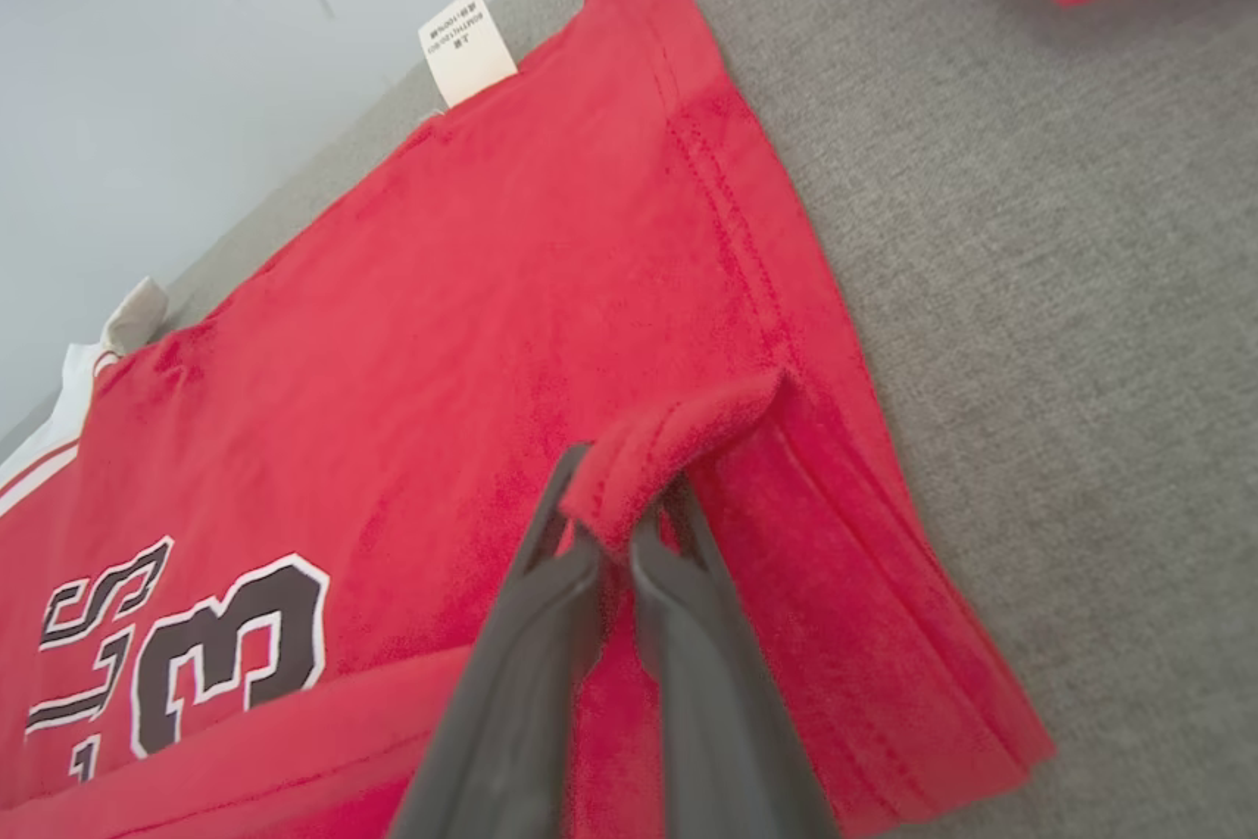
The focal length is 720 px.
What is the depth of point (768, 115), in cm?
17.2
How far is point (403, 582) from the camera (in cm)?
17.2
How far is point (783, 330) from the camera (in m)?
0.143
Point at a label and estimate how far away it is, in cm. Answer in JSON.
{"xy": [461, 40], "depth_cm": 23.9}
